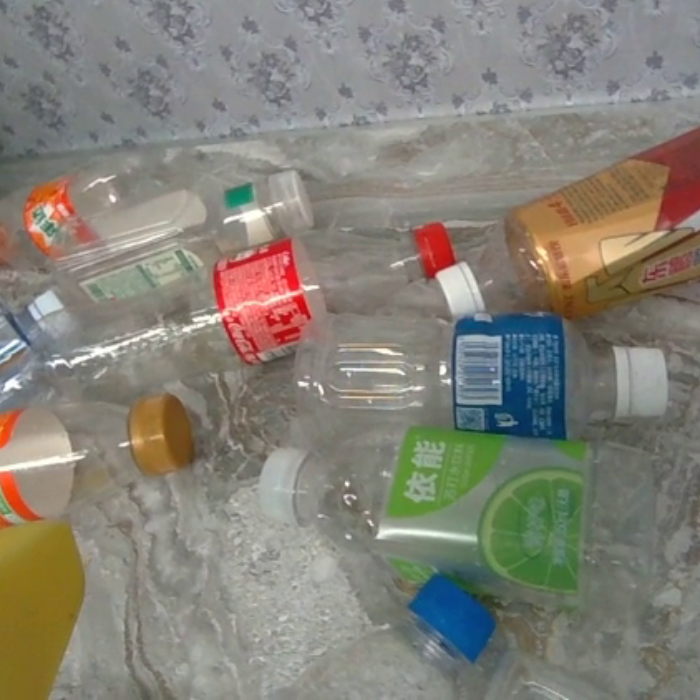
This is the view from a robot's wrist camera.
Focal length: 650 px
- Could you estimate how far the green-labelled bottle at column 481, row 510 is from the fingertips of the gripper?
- 15.4cm
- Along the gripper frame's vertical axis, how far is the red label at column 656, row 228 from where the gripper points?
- down 2.5cm
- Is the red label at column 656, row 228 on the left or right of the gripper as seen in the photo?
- right
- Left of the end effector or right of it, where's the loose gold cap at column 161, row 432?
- left
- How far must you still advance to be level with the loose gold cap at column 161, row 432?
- 19.0cm
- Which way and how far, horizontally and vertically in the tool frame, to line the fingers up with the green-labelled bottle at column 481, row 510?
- right 3.2cm; down 9.9cm
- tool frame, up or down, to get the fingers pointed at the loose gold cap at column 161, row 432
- down
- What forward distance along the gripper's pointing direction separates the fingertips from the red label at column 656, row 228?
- 21.9cm
